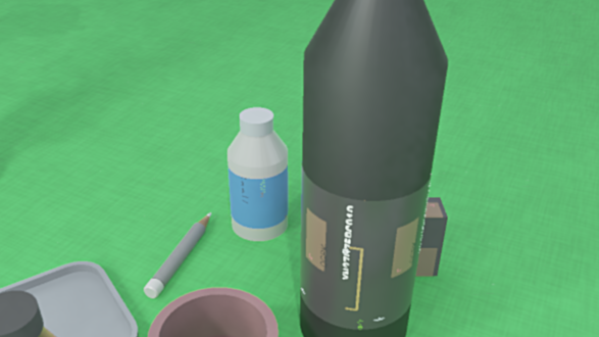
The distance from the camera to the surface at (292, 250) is 22.7 in.
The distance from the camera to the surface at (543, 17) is 44.4 in.
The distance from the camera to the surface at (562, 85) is 35.0 in.
